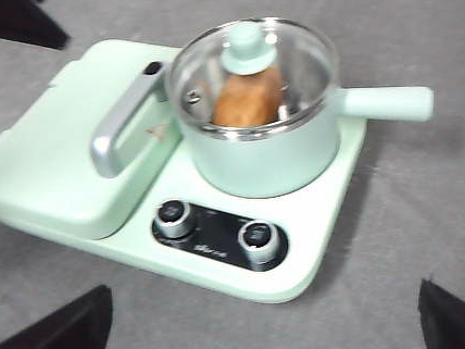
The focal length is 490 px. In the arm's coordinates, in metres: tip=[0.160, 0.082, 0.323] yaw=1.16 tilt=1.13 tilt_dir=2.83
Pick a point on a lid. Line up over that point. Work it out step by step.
Lid: at (296, 64)
Where the gripper would land: below the image
Offset right in the image: about -0.003 m
Offset up in the image: about 0.347 m
Image right, in the arm's axes = (cos(yaw), sin(yaw)) = (cos(1.16), sin(1.16)) = (0.399, 0.917)
Image up, in the arm's axes = (-sin(yaw), cos(yaw)) = (-0.917, 0.399)
Move = offset right * image right + offset up * image up = -0.003 * (0.399, 0.917) + 0.347 * (-0.917, 0.399) = (-0.319, 0.136) m
New position = tip + move = (0.160, 0.082) + (-0.319, 0.136) = (-0.159, 0.218) m
Length of the move = sqrt((-0.319)^2 + 0.136^2) = 0.347 m
Lined up before moving (within 0.02 m)? 0.347 >= 0.02, so no
